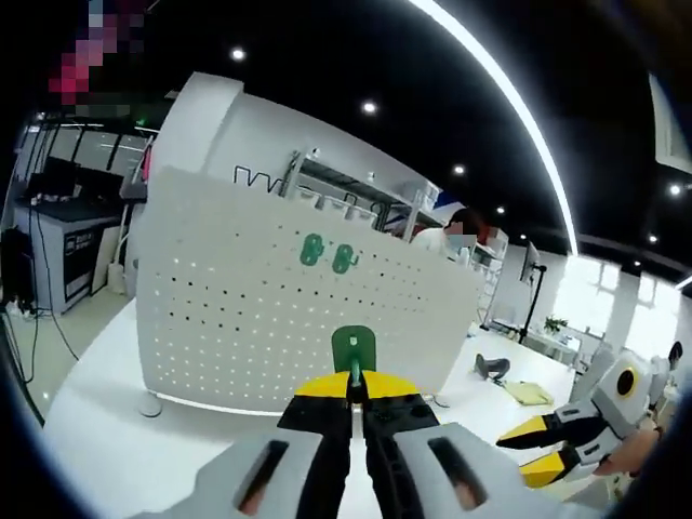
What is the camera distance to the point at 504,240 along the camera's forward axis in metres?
4.32

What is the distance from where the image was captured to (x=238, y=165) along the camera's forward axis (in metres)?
2.23

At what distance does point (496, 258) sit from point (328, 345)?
16.051ft

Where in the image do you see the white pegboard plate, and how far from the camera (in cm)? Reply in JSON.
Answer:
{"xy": [238, 313], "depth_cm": 29.0}

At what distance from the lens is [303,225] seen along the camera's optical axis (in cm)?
30.4

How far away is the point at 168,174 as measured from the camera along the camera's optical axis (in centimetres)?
20.6

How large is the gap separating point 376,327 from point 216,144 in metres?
2.72

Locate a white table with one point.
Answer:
(119, 421)

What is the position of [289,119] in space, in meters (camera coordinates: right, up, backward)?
(-0.784, 1.815, -2.367)

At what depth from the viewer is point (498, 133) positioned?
2.04m

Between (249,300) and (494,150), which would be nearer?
(249,300)

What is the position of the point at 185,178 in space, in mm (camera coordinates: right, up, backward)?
(-213, 109, -220)

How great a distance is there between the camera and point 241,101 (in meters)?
2.02

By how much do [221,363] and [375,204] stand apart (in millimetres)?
3095

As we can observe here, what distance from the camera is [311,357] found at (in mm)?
353

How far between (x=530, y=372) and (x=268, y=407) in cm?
126.5

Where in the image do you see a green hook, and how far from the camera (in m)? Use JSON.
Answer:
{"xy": [355, 350], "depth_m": 0.118}

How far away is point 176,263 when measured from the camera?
0.24 metres

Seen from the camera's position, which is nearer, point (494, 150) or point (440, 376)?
point (440, 376)

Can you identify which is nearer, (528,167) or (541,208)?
(528,167)
